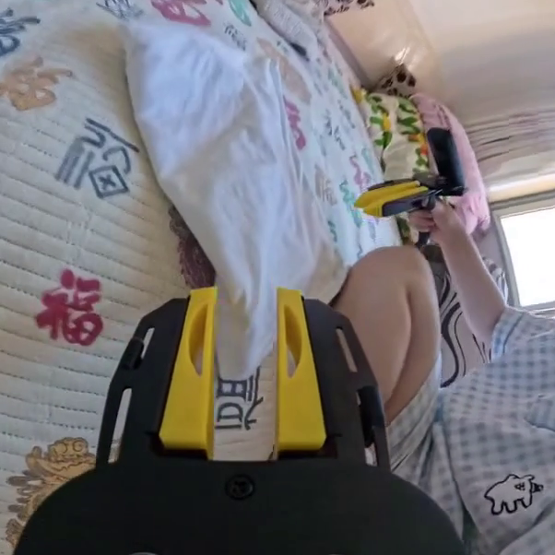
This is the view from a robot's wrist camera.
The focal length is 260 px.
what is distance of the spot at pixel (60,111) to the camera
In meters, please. Somewhere near 0.123 meters.
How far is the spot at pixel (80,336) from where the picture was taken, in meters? It's about 0.129 meters away.
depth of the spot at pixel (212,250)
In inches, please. It's about 7.8 inches away.
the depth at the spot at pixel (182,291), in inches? Approximately 7.6 inches.
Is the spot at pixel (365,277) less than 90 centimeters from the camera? Yes.
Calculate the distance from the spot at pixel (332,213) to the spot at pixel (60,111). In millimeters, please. Estimated: 413 millimeters.
